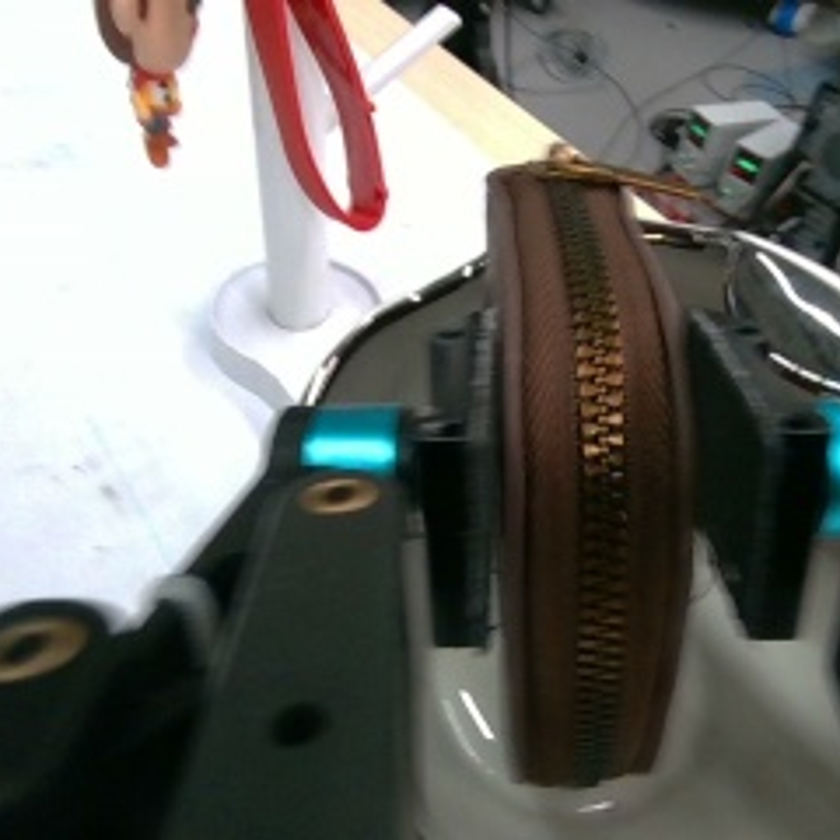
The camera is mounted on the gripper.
The real-world length of the brown pouch comes to approximately 4.2 inches.
Width-wise, the brown pouch comes in at 1.0 inches.
